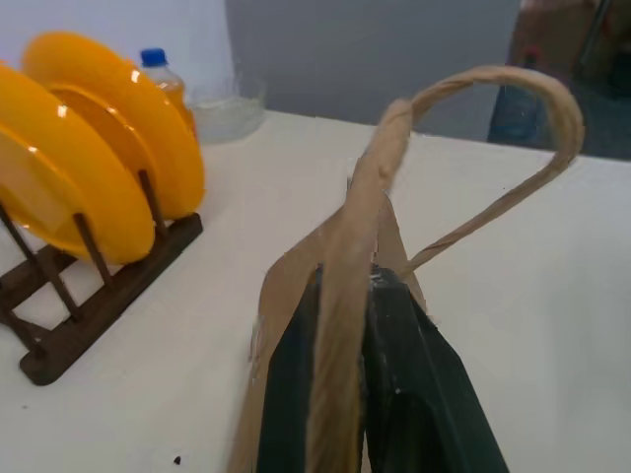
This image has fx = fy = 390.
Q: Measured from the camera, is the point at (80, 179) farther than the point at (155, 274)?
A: No.
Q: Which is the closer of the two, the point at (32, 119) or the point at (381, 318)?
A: point at (381, 318)
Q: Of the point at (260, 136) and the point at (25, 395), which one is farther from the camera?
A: point at (260, 136)
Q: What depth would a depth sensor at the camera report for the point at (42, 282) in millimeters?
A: 362
